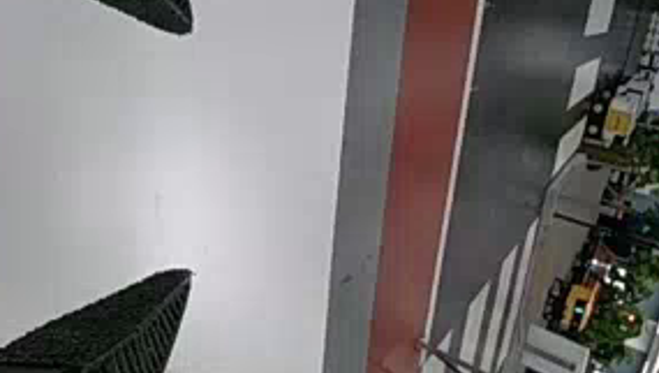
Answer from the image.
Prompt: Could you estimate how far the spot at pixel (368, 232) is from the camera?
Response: Depth: 2.44 m.

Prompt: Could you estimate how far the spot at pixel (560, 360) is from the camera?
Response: Depth: 6.76 m.

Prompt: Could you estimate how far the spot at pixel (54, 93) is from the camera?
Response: Depth: 0.28 m.

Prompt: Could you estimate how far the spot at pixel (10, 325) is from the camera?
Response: Depth: 0.30 m.

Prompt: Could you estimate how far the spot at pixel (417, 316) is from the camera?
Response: Depth: 3.40 m.

